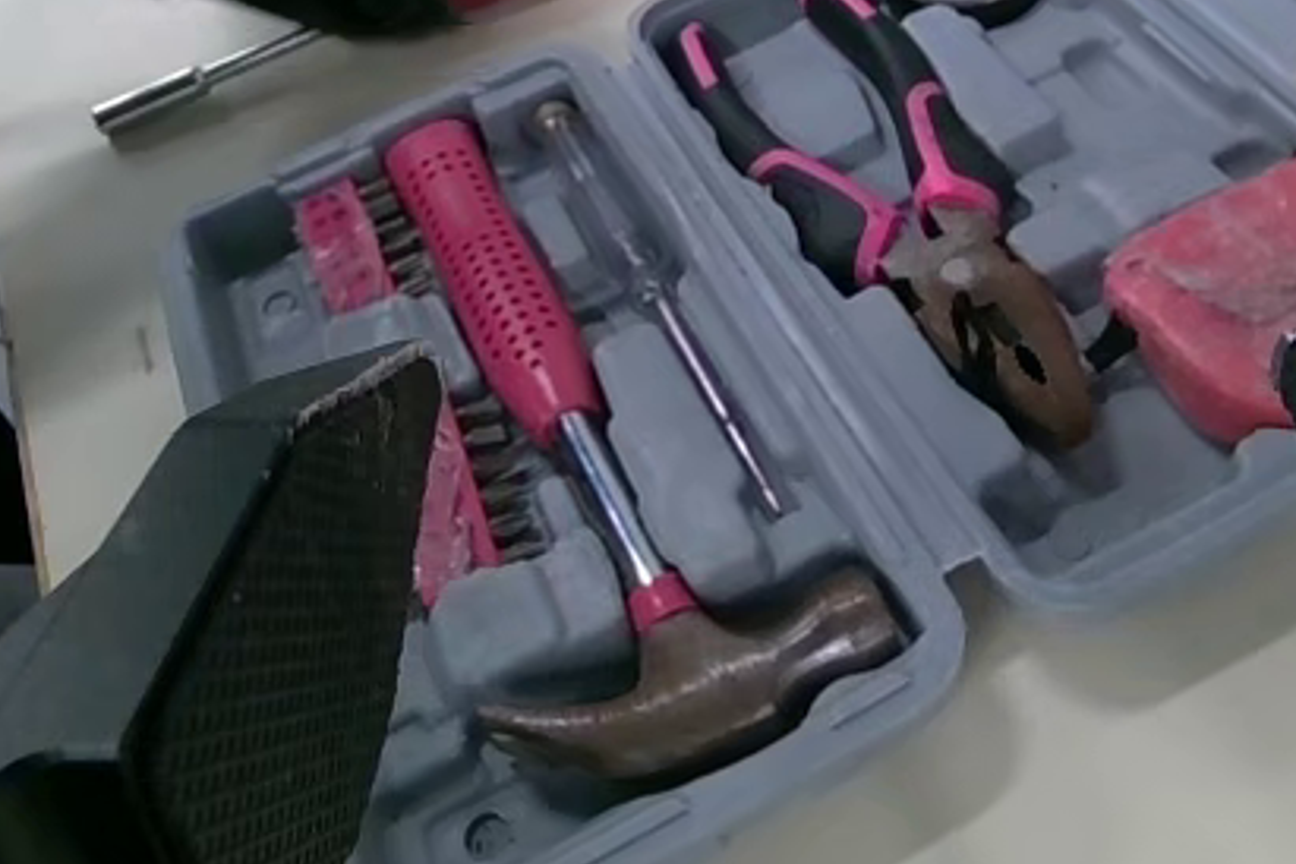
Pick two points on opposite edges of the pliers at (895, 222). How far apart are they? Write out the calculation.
Actual span ≈ 4.7 cm
Edges: (829, 275), (987, 151)
Span in the image = √((987 − 829)² + (275 − 151)²) = 201 px
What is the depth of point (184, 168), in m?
0.350
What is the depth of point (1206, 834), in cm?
20.5
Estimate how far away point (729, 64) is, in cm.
32.8
